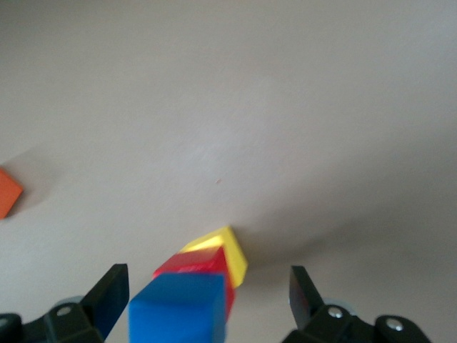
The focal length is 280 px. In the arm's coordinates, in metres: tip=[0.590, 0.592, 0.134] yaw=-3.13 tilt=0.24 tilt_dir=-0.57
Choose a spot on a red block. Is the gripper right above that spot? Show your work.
Red block: pixel (208, 260)
Spot straight below the gripper: (244, 229)
Error right in the picture: about -0.015 m
Error up in the picture: about -0.008 m
Picture right, in the arm's axes = (cos(yaw), sin(yaw)) = (cos(-3.13), sin(-3.13)) = (-1.000, -0.012)
Picture up, in the arm's axes = (-sin(yaw), cos(yaw)) = (0.012, -1.000)
Move = error right * picture right + error up * picture up = -0.015 * (-1.000, -0.012) + (-0.008) * (0.012, -1.000) = (0.015, 0.008) m
New position = tip + move = (0.590, 0.592) + (0.015, 0.008) = (0.605, 0.600) m
Distance to move = sqrt(0.015^2 + 0.008^2) = 0.017 m
Lined up (within 0.02 m)? 0.017 < 0.02, so yes
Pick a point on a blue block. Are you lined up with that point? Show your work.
Blue block: pixel (180, 309)
Spot straight below the gripper: (244, 229)
Error right in the picture: about -0.012 m
Error up in the picture: about -0.013 m
Picture right, in the arm's axes = (cos(yaw), sin(yaw)) = (cos(-3.13), sin(-3.13)) = (-1.000, -0.012)
Picture up, in the arm's axes = (-sin(yaw), cos(yaw)) = (0.012, -1.000)
Move = error right * picture right + error up * picture up = -0.012 * (-1.000, -0.012) + (-0.013) * (0.012, -1.000) = (0.012, 0.013) m
New position = tip + move = (0.590, 0.592) + (0.012, 0.013) = (0.602, 0.605) m
Distance to move = sqrt(0.012^2 + 0.013^2) = 0.018 m
Lined up (within 0.02 m)? 0.018 < 0.02, so yes
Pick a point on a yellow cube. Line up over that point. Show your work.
Yellow cube: pixel (223, 237)
Spot straight below the gripper: (244, 229)
Error right in the picture: about -0.017 m
Error up in the picture: about -0.003 m
Picture right, in the arm's axes = (cos(yaw), sin(yaw)) = (cos(-3.13), sin(-3.13)) = (-1.000, -0.012)
Picture up, in the arm's axes = (-sin(yaw), cos(yaw)) = (0.012, -1.000)
Move = error right * picture right + error up * picture up = -0.017 * (-1.000, -0.012) + (-0.003) * (0.012, -1.000) = (0.017, 0.003) m
New position = tip + move = (0.590, 0.592) + (0.017, 0.003) = (0.607, 0.595) m
Distance to move = sqrt(0.017^2 + 0.003^2) = 0.017 m
Lined up to begin with (within 0.02 m)? 0.017 < 0.02, so yes
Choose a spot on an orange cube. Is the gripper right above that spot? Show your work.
Orange cube: pixel (10, 189)
Spot straight below the gripper: (244, 229)
Error right in the picture: about -0.286 m
Error up in the picture: about 0.044 m
Picture right, in the arm's axes = (cos(yaw), sin(yaw)) = (cos(-3.13), sin(-3.13)) = (-1.000, -0.012)
Picture up, in the arm's axes = (-sin(yaw), cos(yaw)) = (0.012, -1.000)
Move = error right * picture right + error up * picture up = -0.286 * (-1.000, -0.012) + 0.044 * (0.012, -1.000) = (0.287, -0.041) m
New position = tip + move = (0.590, 0.592) + (0.287, -0.041) = (0.877, 0.551) m
Distance to move = sqrt(0.287^2 + (-0.041)^2) = 0.290 m
Lined up (within 0.02 m)? 0.290 >= 0.02, so no
